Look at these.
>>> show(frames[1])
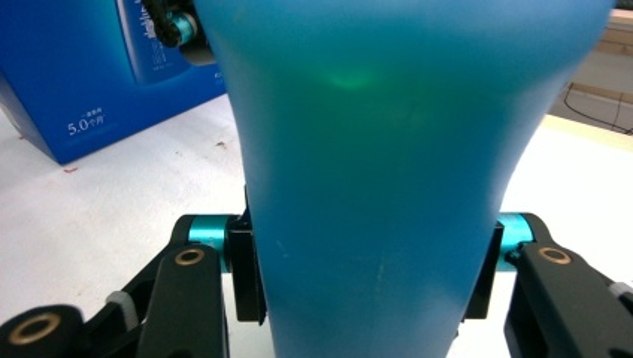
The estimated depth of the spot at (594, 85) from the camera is 56 inches.
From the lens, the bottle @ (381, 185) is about 2 inches away.
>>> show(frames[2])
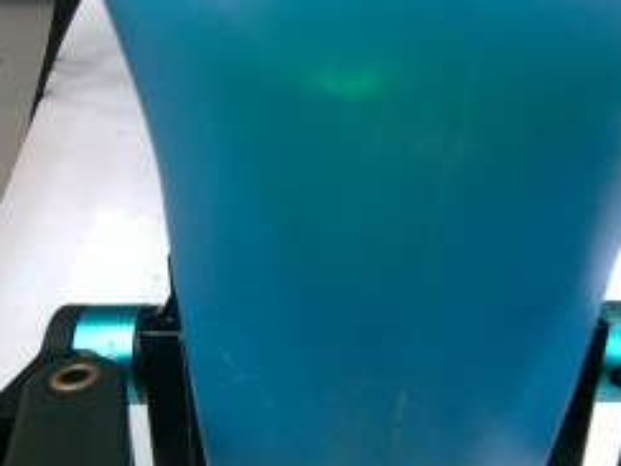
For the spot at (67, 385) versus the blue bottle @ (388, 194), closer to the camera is the blue bottle @ (388, 194).
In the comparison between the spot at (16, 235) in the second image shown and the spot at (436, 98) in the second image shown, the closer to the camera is the spot at (436, 98) in the second image shown.
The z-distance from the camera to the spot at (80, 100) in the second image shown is 15 inches.
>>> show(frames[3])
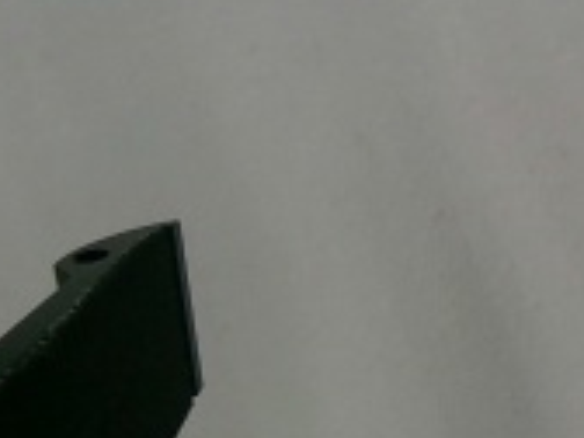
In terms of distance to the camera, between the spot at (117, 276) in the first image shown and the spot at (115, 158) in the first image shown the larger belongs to the spot at (115, 158) in the first image shown.
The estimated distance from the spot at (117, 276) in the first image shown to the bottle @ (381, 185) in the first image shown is 9 inches.
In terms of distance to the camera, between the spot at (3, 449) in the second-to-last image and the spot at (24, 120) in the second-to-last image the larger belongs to the spot at (24, 120) in the second-to-last image.
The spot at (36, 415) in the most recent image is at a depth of 3 inches.
